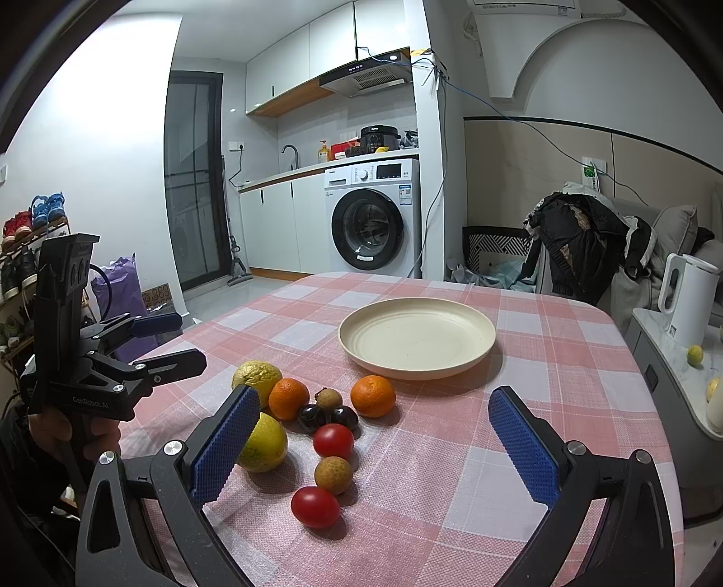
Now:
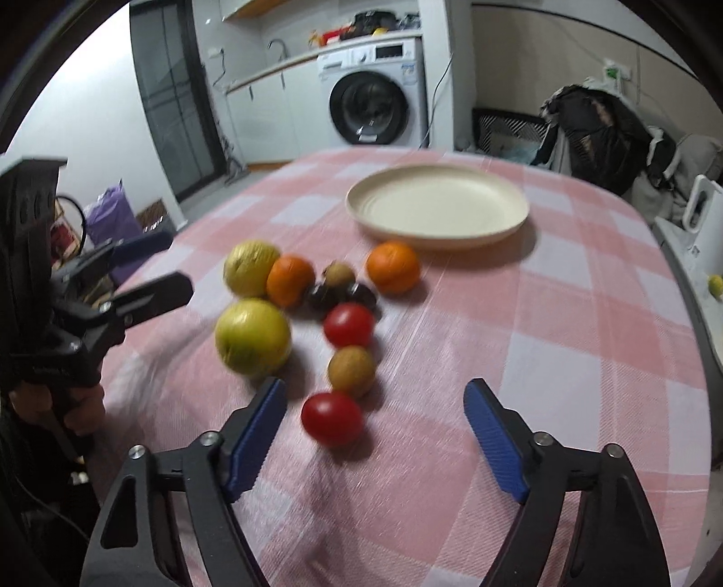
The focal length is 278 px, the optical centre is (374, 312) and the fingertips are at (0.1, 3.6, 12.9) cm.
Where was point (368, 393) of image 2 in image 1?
[345, 492]
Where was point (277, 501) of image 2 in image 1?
[264, 565]
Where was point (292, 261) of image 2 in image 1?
[290, 384]
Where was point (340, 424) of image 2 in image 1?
[322, 511]
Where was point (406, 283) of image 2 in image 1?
[382, 409]
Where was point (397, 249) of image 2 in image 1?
[377, 382]
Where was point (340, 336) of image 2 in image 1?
[326, 448]
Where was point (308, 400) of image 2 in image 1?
[297, 492]
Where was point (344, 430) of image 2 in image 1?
[324, 515]
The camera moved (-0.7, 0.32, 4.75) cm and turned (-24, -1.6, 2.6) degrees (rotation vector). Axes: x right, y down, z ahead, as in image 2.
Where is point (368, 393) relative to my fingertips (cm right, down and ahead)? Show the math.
Match in image 1: (345, 492)
Lens distortion: too large to triangulate
Estimated depth ≈ 14.9 cm
Right of the camera ≈ -0.4 cm
Down from the camera ≈ 4.5 cm
From the fingertips = (right, down, depth) − fingertips = (-0.4, 4.5, 14.9) − (0.1, 3.6, 12.9) = (-0.5, 0.9, 2.0) cm
Between the fingers? no
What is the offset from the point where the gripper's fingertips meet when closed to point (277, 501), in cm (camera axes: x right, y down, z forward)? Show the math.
Match in image 1: (264, 565)
Lens distortion: too large to triangulate
Estimated depth ≈ 10.9 cm
Right of the camera ≈ -4.9 cm
Down from the camera ≈ 9.5 cm
From the fingertips = (right, down, depth) − fingertips = (-4.9, 9.5, 10.9) − (0.1, 3.6, 12.9) = (-5.0, 5.9, -2.0) cm
Between the fingers? no
